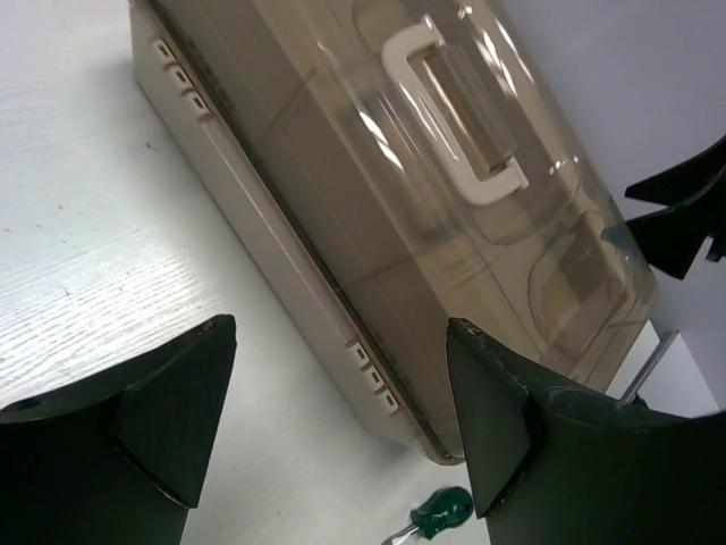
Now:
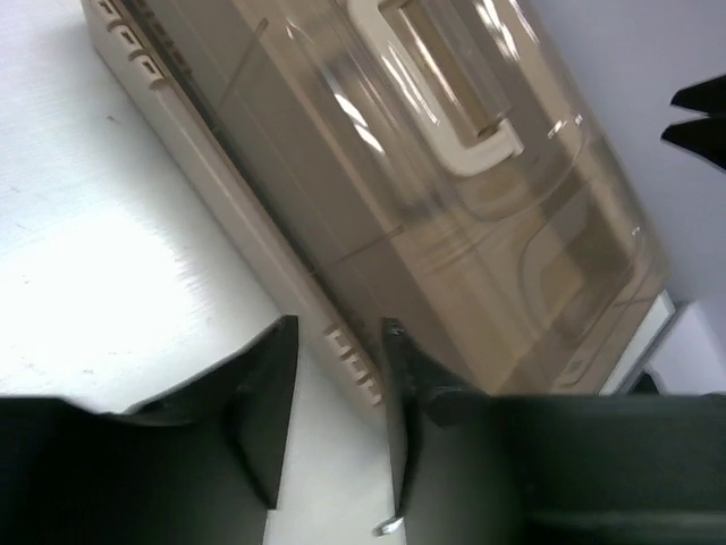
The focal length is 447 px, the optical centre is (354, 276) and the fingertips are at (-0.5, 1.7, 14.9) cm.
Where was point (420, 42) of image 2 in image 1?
[440, 88]
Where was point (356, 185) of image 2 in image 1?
[385, 209]
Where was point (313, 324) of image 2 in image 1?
[335, 337]
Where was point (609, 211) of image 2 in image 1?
[602, 240]
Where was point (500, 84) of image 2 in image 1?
[508, 126]
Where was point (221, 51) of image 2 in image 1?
[268, 93]
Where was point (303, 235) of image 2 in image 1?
[329, 255]
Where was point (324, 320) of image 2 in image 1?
[347, 334]
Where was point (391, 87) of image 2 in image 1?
[417, 126]
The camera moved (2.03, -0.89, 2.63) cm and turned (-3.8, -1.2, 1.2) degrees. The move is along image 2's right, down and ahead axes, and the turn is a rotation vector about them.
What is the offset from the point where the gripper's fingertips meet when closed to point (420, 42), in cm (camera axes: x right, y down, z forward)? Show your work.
Match in image 1: (440, 88)
Lens distortion: small
Corrected for the turn = (440, 88) rotated by (3.8, 1.2, -1.2) degrees = (448, 49)
Shift in x = 448 - 420 = 28 px
Pixels from centre = 448 - 354 = 94 px
Depth = (focal length · move right - pixels from centre · move ahead) / shift = (447 · 2.03 - 94 · 2.63) / 28 = (907.41 - 247.22) / 28 = 660.19 / 28 = 23.6 cm
Right of the camera = (x - centre x) · depth / focal length = (420 - 354) · 23.6 / 447 = 3.5 cm
Down from the camera = (y - centre y) · depth / focal length = (42 - 276) · 23.6 / 447 = -12.4 cm
Offset = (right, down, depth) - fingertips = (3.5, -12.4, 23.6) - (-0.5, 1.7, 14.9) = (4.0, -14.1, 8.7) cm
If I closed now, would that point be between the fingertips? no
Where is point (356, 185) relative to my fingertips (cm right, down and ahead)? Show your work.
Match in image 1: (385, 209)
Lens distortion: small
Corrected for the turn = (385, 209) rotated by (3.8, 1.2, -1.2) degrees = (393, 177)
Shift in x = 393 - 356 = 37 px
Pixels from centre = 393 - 354 = 39 px
Depth = (focal length · move right - pixels from centre · move ahead) / shift = (447 · 2.03 - 39 · 2.63) / 37 = (907.41 - 102.57) / 37 = 804.84 / 37 = 21.8 cm
Right of the camera = (x - centre x) · depth / focal length = (356 - 354) · 21.8 / 447 = 0.1 cm
Down from the camera = (y - centre y) · depth / focal length = (185 - 276) · 21.8 / 447 = -4.4 cm
Offset = (right, down, depth) - fingertips = (0.1, -4.4, 21.8) - (-0.5, 1.7, 14.9) = (0.6, -6.1, 6.9) cm
If I closed now, would that point be between the fingertips? no
